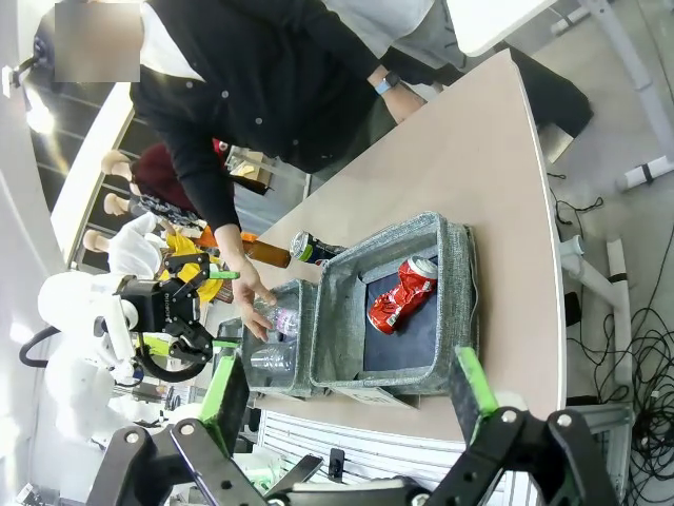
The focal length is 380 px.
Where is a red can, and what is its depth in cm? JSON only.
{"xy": [399, 296], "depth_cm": 54.8}
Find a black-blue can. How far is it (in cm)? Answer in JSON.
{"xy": [308, 247], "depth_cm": 68.8}
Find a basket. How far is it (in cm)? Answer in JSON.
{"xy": [399, 227], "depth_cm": 53.0}
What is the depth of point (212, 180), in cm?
86.3
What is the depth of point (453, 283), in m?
0.443
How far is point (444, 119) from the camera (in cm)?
63.2
